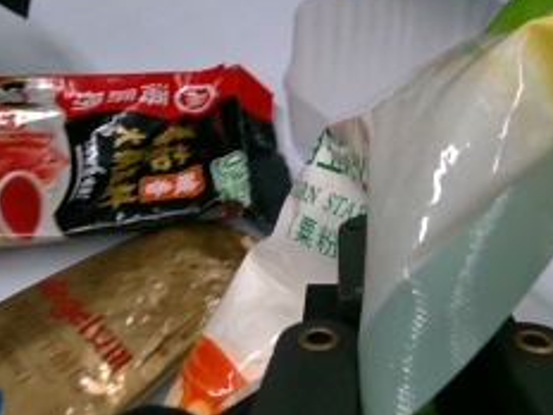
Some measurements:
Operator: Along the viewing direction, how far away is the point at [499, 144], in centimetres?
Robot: 7.0 cm
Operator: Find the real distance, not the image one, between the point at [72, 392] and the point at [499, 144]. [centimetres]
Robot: 18.9 cm
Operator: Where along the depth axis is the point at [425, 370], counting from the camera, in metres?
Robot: 0.066 m
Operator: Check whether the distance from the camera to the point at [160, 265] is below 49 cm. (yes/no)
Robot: Yes
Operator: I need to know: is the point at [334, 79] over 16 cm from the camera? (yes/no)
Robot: Yes
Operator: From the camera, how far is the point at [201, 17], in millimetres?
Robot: 490 mm
